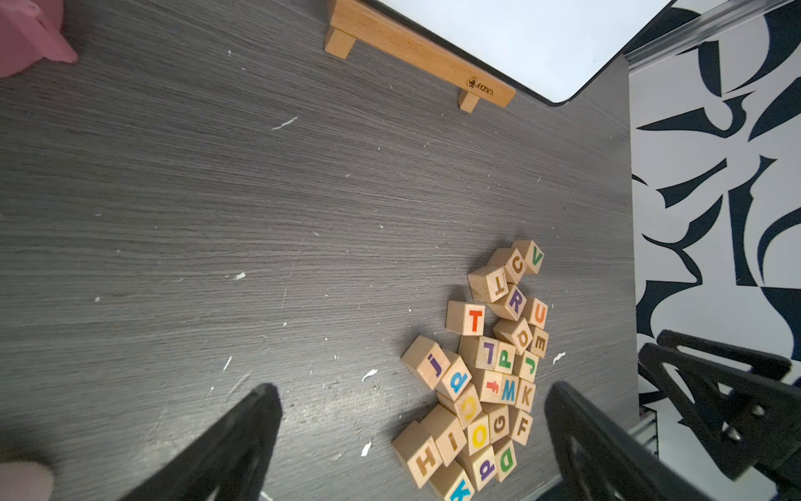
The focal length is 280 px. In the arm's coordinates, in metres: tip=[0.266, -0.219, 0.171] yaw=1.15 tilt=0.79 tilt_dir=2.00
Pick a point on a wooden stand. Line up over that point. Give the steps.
Wooden stand: at (357, 21)
Going straight down, the gripper lands at: (298, 327)
Gap right in the image: about 0.022 m
Gap up in the image: about 0.213 m
Image right, in the arm's axes = (cos(yaw), sin(yaw)) = (cos(1.15), sin(1.15)) = (0.408, 0.913)
Image up, in the arm's axes = (-sin(yaw), cos(yaw)) = (-0.913, 0.408)
Move = gap right * image right + gap up * image up = 0.022 * (0.408, 0.913) + 0.213 * (-0.913, 0.408) = (-0.185, 0.107) m
Goal = tip + move = (0.266, -0.219) + (-0.185, 0.107) = (0.081, -0.112) m
Length of the move = sqrt((-0.185)^2 + 0.107^2) = 0.214 m
Lined up before moving (within 0.02 m)? 0.214 >= 0.02, so no
